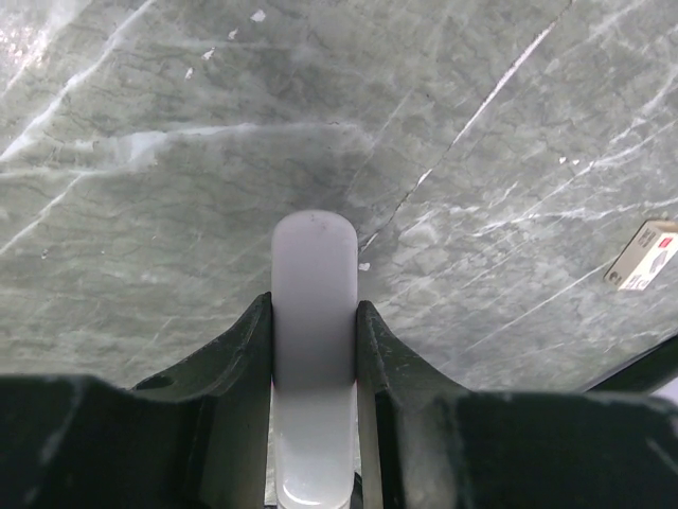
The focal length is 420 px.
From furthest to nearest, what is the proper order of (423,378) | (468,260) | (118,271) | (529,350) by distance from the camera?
(529,350)
(468,260)
(118,271)
(423,378)

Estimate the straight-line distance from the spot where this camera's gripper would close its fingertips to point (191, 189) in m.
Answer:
0.070

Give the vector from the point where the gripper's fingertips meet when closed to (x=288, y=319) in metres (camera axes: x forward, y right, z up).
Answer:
(-0.019, -0.009, -0.002)

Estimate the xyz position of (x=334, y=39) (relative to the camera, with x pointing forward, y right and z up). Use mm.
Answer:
(147, -1, 77)

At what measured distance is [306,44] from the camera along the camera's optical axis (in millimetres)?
144

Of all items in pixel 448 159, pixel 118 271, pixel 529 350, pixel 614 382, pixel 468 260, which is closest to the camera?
pixel 118 271

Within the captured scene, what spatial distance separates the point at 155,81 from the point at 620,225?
0.293 m

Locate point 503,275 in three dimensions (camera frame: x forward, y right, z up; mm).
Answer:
(270, 109, -12)

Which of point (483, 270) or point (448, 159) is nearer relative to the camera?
point (448, 159)

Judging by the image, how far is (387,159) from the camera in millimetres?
185

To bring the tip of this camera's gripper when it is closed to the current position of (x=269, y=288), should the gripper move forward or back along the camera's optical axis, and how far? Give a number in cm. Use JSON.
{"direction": "forward", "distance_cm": 6.0}

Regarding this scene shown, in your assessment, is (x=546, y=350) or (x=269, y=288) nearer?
(x=269, y=288)

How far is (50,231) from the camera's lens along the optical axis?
0.155 m

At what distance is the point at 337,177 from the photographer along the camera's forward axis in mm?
182

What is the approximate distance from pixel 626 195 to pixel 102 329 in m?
0.311

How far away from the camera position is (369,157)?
0.182 metres

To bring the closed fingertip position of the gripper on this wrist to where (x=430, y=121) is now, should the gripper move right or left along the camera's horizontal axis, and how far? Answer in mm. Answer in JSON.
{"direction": "right", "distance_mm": 46}

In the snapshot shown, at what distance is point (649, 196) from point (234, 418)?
0.308 metres

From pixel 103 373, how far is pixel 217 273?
83mm

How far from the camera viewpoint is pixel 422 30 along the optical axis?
0.508ft

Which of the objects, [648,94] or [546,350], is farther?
[546,350]

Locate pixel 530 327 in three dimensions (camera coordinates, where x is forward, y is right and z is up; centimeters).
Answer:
(32.7, 15.3, -5.5)

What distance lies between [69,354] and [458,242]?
20.7 cm

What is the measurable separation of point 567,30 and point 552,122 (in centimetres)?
4.3

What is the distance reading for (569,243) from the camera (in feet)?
0.895

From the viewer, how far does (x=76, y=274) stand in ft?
0.555

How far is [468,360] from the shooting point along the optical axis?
1.067 ft
